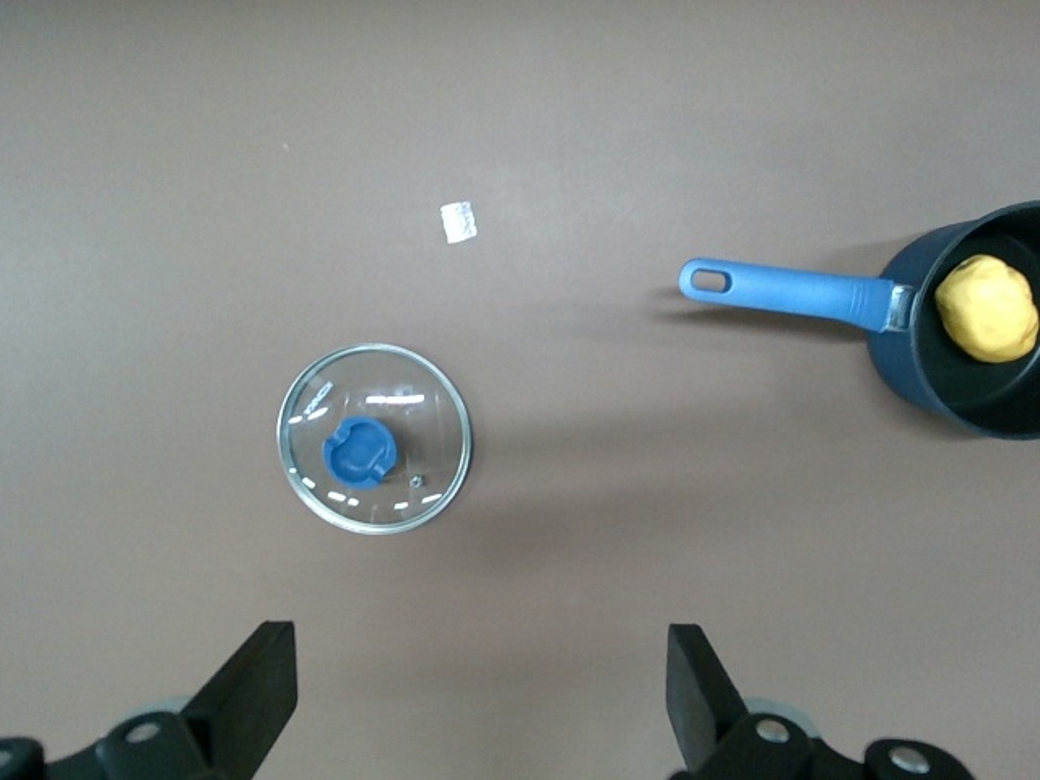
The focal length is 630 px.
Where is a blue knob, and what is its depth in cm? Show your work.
Location: (359, 454)
Edge pixels: (338, 480), (383, 424)
Size in the image = sqrt((383 - 338)^2 + (480 - 424)^2) = 72 px
True size ≈ 5.9 cm
Distance from the camera = focal length * true size / size in the image = 630 * 5.9 / 72 = 51.6 cm
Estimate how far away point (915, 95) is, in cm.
50.0
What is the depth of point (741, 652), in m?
0.577
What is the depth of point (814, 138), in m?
0.509
